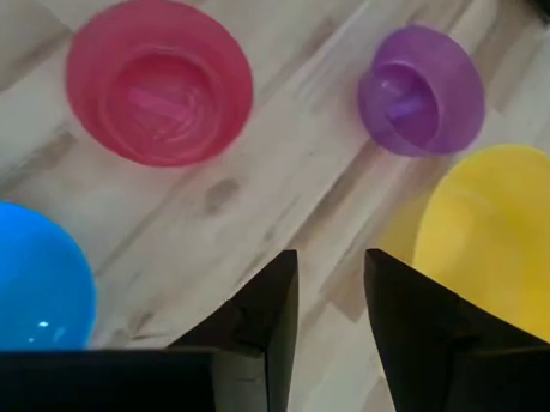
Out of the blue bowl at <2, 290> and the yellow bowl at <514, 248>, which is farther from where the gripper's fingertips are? blue bowl
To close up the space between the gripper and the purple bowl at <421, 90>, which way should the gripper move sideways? right
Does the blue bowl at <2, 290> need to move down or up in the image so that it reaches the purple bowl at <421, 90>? up
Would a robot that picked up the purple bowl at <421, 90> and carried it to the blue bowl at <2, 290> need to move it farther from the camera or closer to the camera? closer
